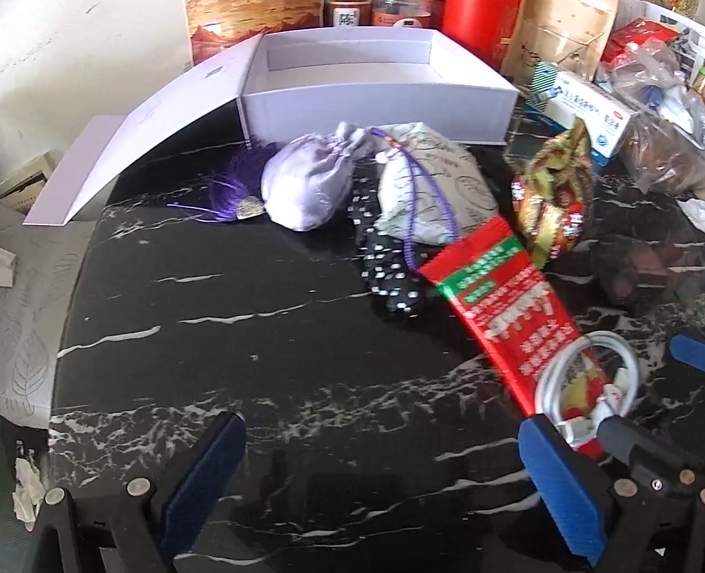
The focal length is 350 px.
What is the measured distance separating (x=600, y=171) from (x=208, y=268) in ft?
1.22

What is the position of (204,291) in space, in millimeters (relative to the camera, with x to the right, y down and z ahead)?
(-87, 2, 189)

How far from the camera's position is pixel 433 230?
175mm

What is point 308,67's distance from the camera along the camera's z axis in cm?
38.3

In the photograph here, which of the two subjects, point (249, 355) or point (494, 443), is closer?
point (494, 443)

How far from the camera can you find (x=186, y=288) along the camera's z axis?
0.623ft

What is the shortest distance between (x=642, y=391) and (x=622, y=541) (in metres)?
0.17

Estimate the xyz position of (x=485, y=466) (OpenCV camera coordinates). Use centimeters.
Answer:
(6.0, 8.2, 13.3)

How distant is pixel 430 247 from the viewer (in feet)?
0.62

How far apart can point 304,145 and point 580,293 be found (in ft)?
0.65

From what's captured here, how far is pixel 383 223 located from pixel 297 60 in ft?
1.14

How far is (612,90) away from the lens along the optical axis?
29.8 cm

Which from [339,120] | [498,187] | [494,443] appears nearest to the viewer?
[494,443]

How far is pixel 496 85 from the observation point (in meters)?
0.26

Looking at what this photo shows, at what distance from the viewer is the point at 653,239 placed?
0.23 metres

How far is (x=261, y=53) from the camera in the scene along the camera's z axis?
1.027ft

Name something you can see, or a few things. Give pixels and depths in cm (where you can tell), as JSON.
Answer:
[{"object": "red canister", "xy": [477, 13]}, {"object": "black marble table", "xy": [248, 353], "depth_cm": 16.7}, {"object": "open lavender box", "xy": [377, 102], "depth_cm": 23.6}, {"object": "printed white pouch", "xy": [427, 194], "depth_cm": 16.9}, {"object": "lavender pouch", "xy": [304, 185], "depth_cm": 19.0}]

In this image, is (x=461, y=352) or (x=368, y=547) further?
(x=461, y=352)
